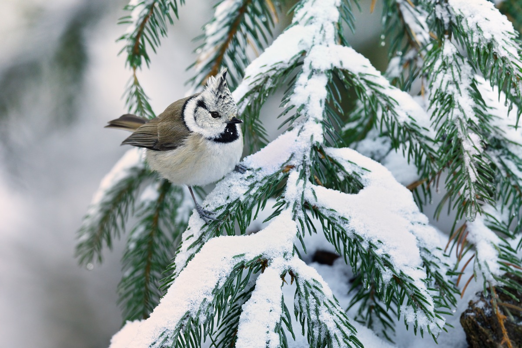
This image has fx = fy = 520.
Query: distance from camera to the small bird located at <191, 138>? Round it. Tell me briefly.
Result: That's 46 cm.
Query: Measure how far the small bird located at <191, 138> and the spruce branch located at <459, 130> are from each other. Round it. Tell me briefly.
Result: Around 22 cm.
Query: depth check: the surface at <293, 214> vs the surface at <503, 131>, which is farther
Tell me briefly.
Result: That would be the surface at <503, 131>.
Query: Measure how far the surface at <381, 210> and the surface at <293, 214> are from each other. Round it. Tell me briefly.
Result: Roughly 6 cm in a straight line.
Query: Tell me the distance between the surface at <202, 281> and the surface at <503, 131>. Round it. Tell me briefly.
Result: Somewhere around 25 cm.
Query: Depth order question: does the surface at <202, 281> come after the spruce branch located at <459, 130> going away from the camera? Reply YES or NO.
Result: NO
